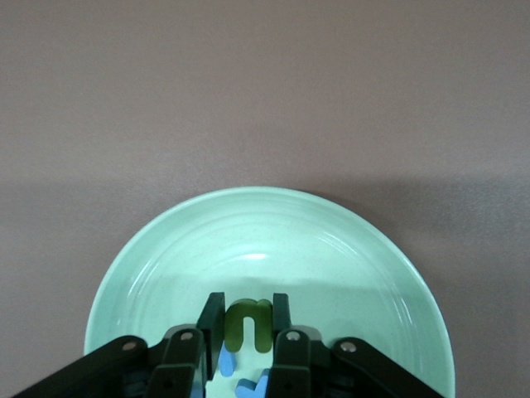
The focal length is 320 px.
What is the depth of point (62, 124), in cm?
21.4
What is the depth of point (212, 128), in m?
0.201
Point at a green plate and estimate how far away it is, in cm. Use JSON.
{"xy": [249, 242], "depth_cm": 19.0}
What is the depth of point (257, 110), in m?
0.197
